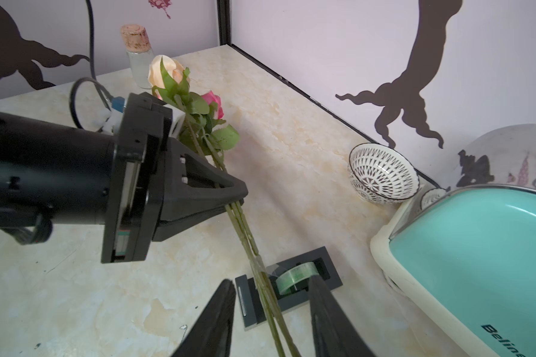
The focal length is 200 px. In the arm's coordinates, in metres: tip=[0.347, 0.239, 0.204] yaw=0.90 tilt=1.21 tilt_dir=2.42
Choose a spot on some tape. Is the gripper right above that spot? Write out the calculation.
Tape: pixel (295, 277)
Where the gripper would land: (251, 338)
Gap right in the image: about 0.040 m
Gap up in the image: about 0.043 m
Image right, in the arm's axes = (cos(yaw), sin(yaw)) = (cos(0.90), sin(0.90)) = (0.622, 0.783)
Image up, in the arm's axes = (-sin(yaw), cos(yaw)) = (-0.783, 0.622)
Move = gap right * image right + gap up * image up = 0.040 * (0.622, 0.783) + 0.043 * (-0.783, 0.622) = (-0.009, 0.058) m
Goal = tip + move = (0.347, 0.239) + (-0.009, 0.058) = (0.338, 0.297) m
Length of the move = sqrt((-0.009)^2 + 0.058^2) = 0.059 m
Lined up (within 0.02 m)? 0.059 >= 0.02, so no
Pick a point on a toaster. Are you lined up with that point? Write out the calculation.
Toaster: pixel (490, 250)
Where the gripper would land: (251, 338)
Gap right in the image: about 0.208 m
Gap up in the image: about 0.051 m
Image right, in the arm's axes = (cos(yaw), sin(yaw)) = (cos(0.90), sin(0.90)) = (0.622, 0.783)
Image up, in the arm's axes = (-sin(yaw), cos(yaw)) = (-0.783, 0.622)
Move = gap right * image right + gap up * image up = 0.208 * (0.622, 0.783) + 0.051 * (-0.783, 0.622) = (0.089, 0.195) m
Goal = tip + move = (0.347, 0.239) + (0.089, 0.195) = (0.436, 0.434) m
Length of the move = sqrt(0.089^2 + 0.195^2) = 0.214 m
Lined up (within 0.02 m)? 0.214 >= 0.02, so no
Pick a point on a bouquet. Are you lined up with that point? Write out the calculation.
Bouquet: pixel (224, 137)
Where the gripper would land: (251, 338)
Gap right in the image: about -0.053 m
Gap up in the image: about 0.168 m
Image right, in the arm's axes = (cos(yaw), sin(yaw)) = (cos(0.90), sin(0.90)) = (0.622, 0.783)
Image up, in the arm's axes = (-sin(yaw), cos(yaw)) = (-0.783, 0.622)
Move = gap right * image right + gap up * image up = -0.053 * (0.622, 0.783) + 0.168 * (-0.783, 0.622) = (-0.165, 0.063) m
Goal = tip + move = (0.347, 0.239) + (-0.165, 0.063) = (0.182, 0.302) m
Length of the move = sqrt((-0.165)^2 + 0.063^2) = 0.177 m
Lined up (within 0.02 m)? 0.177 >= 0.02, so no
